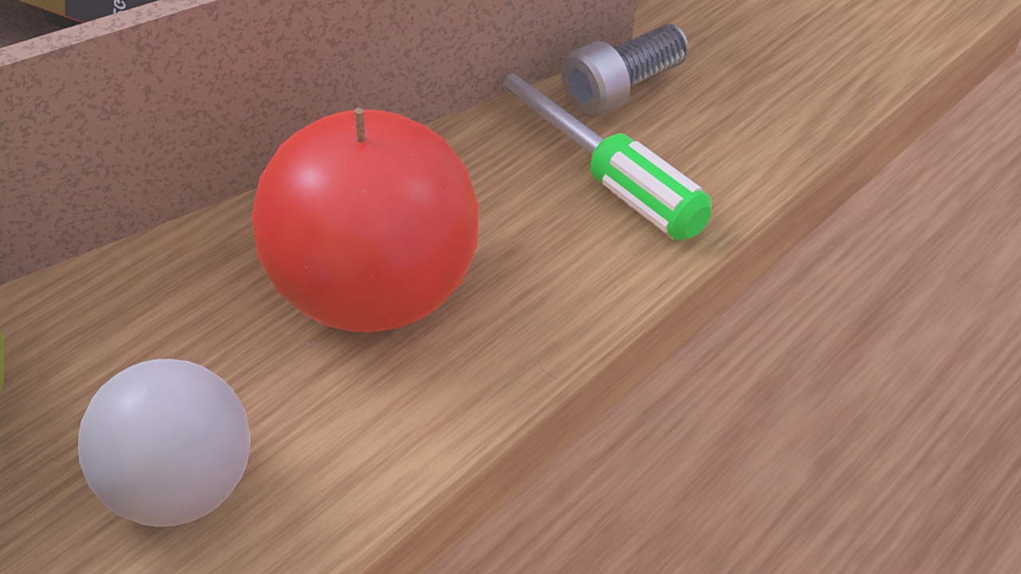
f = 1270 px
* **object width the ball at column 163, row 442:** 4.1cm.
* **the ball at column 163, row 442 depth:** 30.7cm.
